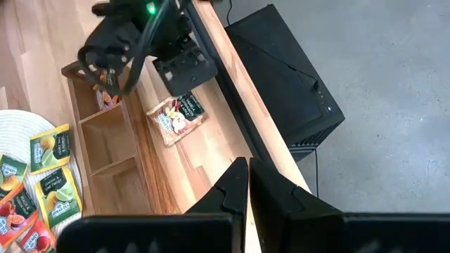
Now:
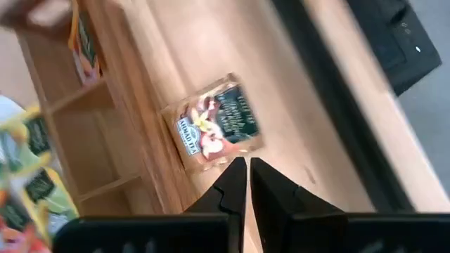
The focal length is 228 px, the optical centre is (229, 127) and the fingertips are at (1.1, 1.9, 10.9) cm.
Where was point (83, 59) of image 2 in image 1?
[104, 94]
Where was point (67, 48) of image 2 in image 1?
[93, 90]
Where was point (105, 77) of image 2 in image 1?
[120, 103]
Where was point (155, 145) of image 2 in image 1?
[142, 140]
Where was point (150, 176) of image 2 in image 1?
[139, 157]
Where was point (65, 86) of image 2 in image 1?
[90, 109]
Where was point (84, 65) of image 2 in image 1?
[104, 98]
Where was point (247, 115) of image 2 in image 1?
[196, 104]
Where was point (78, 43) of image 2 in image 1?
[101, 87]
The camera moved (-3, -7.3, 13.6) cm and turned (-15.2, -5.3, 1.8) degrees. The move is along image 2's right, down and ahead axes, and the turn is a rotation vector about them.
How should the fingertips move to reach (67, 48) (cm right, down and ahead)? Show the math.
Same point in image 1: (93, 90)
Lens distortion: small
Corrected for the turn = (93, 90) rotated by (15.2, 5.3, -1.8) degrees = (109, 32)
Parallax in x = 109 − 67 = 42 px
Pixels from centre = 109 − 229 = -120 px
Depth = (focal length × move right − pixels from centre × move ahead) / parallax = (228 × (-3) − (-120) × 13.6) / 42 = (-684 − (-1632)) / 42 = 948 / 42 = 22.6 cm
Right of the camera ≈ -16.2 cm
Down from the camera ≈ -7.9 cm
From the fingertips = (right, down, depth) − fingertips = (-16.2, -7.9, 22.6) − (1.1, 1.9, 10.9) = (-17.3, -9.8, 11.7) cm
Between the fingers? no
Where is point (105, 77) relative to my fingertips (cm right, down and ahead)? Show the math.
Same point in image 1: (120, 103)
Lens distortion: small
Corrected for the turn = (120, 103) rotated by (15.2, 5.3, -1.8) degrees = (137, 44)
Parallax in y = 44 − 77 = -33 px
Pixels from centre = 44 − 127 = -83 px
Depth = (focal length × move down − pixels from centre × move ahead) / parallax = (228 × (-7.3) − (-83) × 13.6) / (-33) = (-1664.4 − (-1128.8)) / (-33) = -535.6 / (-33) = 16.2 cm
Right of the camera = (x − centre x) × depth / focal length = (105 − 229) × 16.2 / 228 = -8.8 cm
Down from the camera = (y − centre y) × depth / focal length = (77 − 127) × 16.2 / 228 = -3.6 cm
From the fingertips = (right, down, depth) − fingertips = (-8.8, -3.6, 16.2) − (1.1, 1.9, 10.9) = (-9.9, -5.5, 5.3) cm
Between the fingers? no
